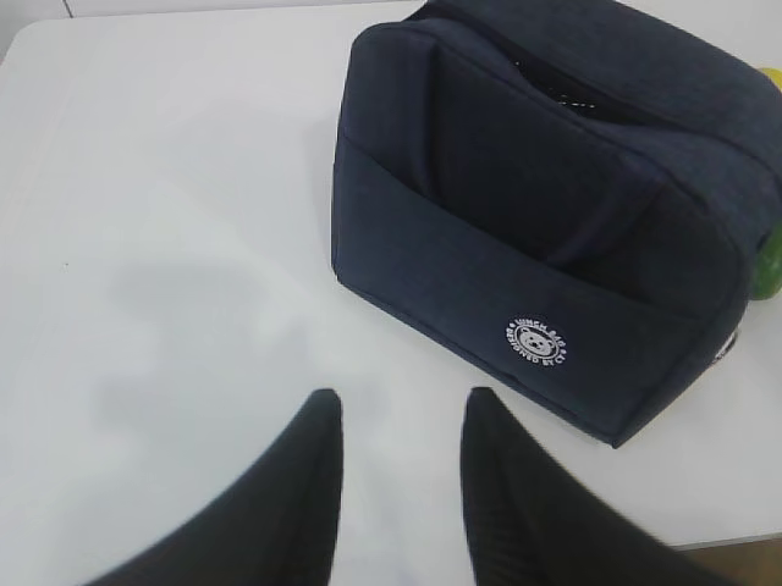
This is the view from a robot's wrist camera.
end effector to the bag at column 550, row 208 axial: 7.4 centimeters.
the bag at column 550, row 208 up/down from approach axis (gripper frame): Up 3.0 centimeters.
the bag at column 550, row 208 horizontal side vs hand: Right.
